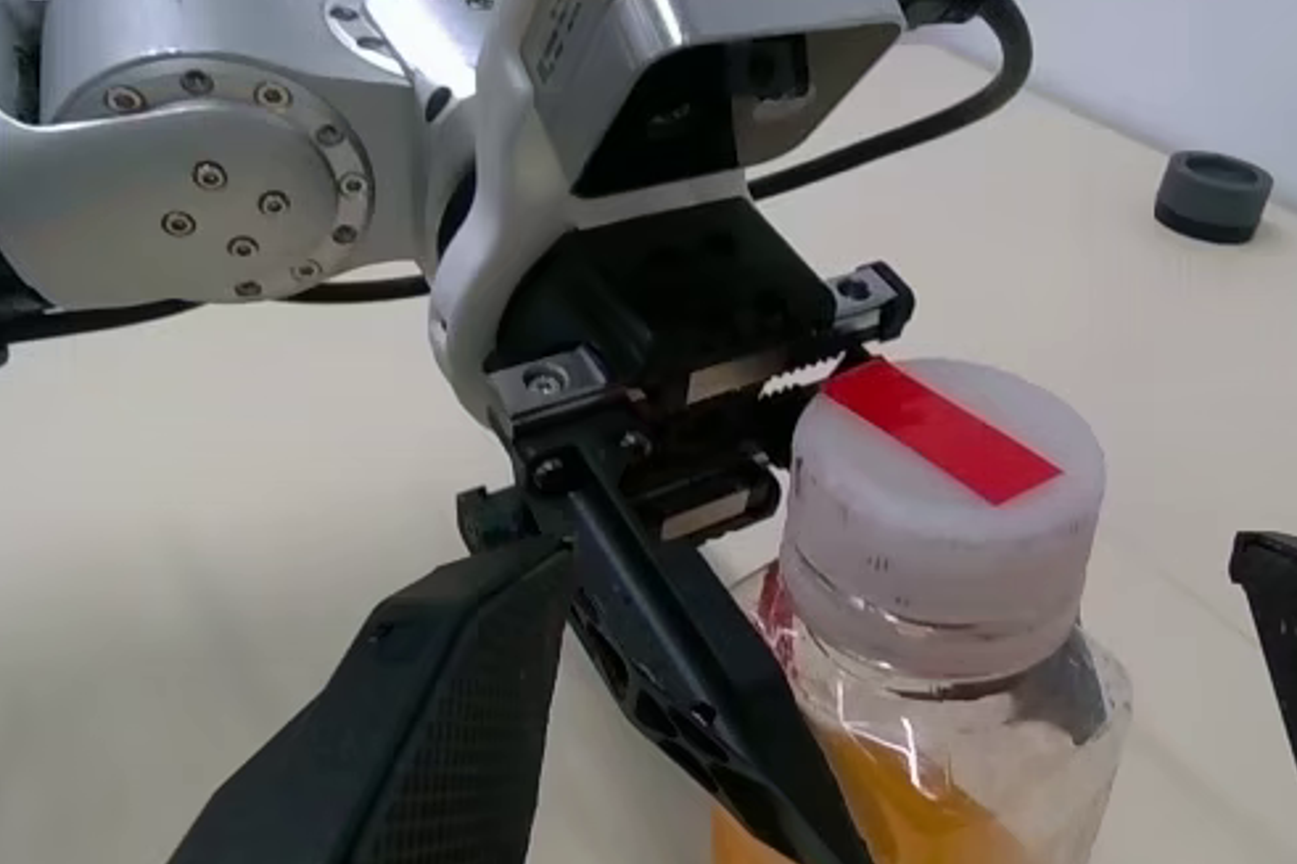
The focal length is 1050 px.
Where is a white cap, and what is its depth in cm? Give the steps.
Pixel: (931, 579)
Edges: (792, 488), (1089, 548)
Apparent size = sqrt((1089 - 792)**2 + (548 - 488)**2) = 303 px
True size ~ 3.5 cm
Depth = focal length * true size / apparent size = 1050 * 3.5 / 303 = 12.1 cm
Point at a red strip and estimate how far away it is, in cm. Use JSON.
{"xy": [925, 421], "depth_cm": 12.9}
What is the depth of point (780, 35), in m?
0.127
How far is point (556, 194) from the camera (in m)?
0.155
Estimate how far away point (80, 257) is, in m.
0.196
